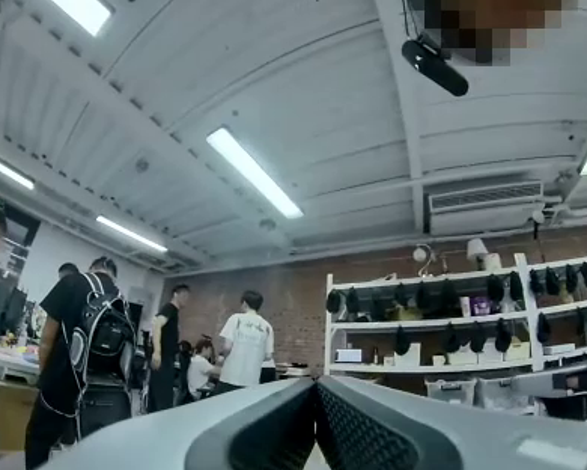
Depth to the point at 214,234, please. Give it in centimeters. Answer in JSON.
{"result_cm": 396.0}
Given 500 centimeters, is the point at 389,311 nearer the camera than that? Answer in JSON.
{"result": true}
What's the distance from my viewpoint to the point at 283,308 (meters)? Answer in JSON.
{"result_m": 3.415}
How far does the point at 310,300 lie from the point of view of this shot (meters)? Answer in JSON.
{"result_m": 3.240}
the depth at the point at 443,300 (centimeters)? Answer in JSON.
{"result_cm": 182.0}
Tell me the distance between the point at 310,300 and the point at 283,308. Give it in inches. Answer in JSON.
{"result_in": 18.8}
